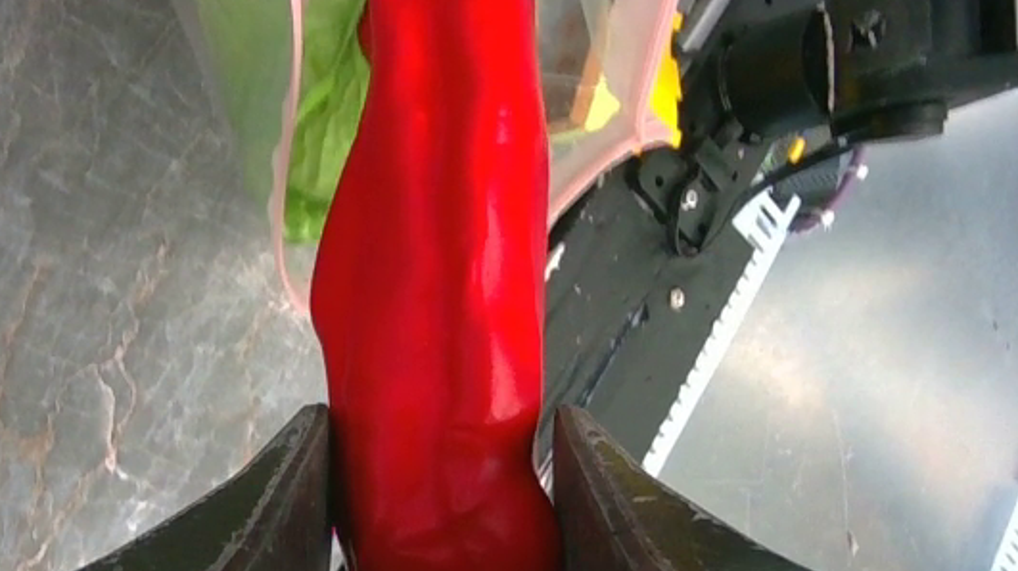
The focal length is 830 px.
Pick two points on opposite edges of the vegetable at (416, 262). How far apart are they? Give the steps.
True size ~ 4.2 cm
Opposite edges: (317, 266), (545, 259)
Size in pixels = sqrt((545 - 317)**2 + (266 - 259)**2) = 228 px
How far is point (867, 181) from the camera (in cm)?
54.1
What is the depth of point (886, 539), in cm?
55.9
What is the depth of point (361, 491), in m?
0.13
